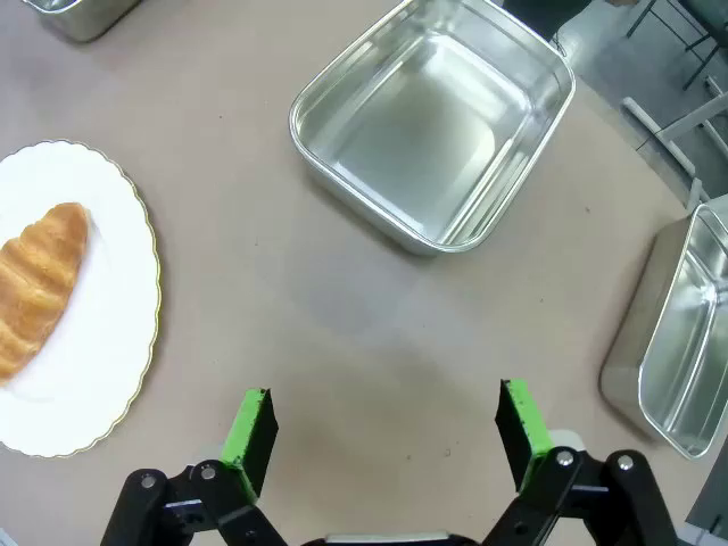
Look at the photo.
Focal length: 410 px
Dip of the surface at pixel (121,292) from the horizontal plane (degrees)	10
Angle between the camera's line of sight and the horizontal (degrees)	79
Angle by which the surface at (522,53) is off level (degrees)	81
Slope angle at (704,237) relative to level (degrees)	77
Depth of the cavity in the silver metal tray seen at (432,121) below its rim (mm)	54
